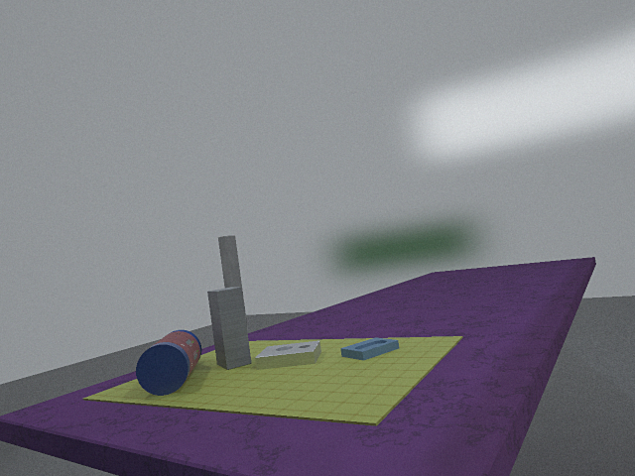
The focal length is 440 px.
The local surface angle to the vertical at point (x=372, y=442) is 90°.
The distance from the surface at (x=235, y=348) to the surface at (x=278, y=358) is 7.1 cm.
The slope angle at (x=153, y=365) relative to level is 90°.
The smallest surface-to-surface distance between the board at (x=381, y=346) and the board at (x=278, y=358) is 3.3 cm.
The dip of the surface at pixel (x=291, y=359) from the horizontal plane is 89°.
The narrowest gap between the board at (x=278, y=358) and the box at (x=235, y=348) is 1.8 cm.
